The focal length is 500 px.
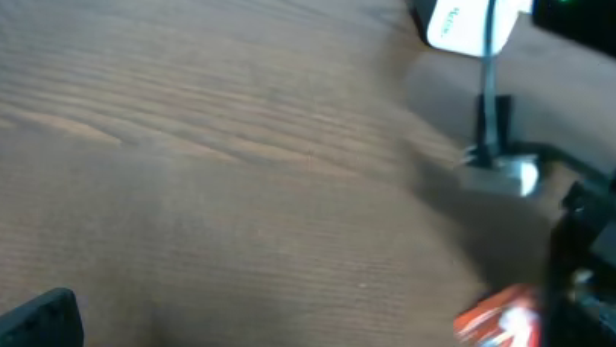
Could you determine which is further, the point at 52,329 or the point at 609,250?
the point at 609,250

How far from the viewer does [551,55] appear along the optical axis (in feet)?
1.857

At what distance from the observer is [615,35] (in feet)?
0.697

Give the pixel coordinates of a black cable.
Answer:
[488, 19]

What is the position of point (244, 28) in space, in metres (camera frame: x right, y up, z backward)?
(-0.057, 0.130, -0.435)

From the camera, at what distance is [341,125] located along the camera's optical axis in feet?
1.231

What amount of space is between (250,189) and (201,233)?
0.045m

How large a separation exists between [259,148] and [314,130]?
50mm

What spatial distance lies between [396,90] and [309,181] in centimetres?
14.9

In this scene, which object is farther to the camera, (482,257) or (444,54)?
(444,54)

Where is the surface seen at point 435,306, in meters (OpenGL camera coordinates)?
(0.073, -0.075, -0.285)

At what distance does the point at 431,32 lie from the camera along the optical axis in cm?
48.5

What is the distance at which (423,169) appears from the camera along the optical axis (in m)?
0.365

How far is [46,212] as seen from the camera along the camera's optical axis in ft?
0.858

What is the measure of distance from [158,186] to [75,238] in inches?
2.16

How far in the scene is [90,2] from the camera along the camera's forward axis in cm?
40.1

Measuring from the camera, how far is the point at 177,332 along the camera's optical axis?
23.7cm

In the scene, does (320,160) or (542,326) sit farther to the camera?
(320,160)
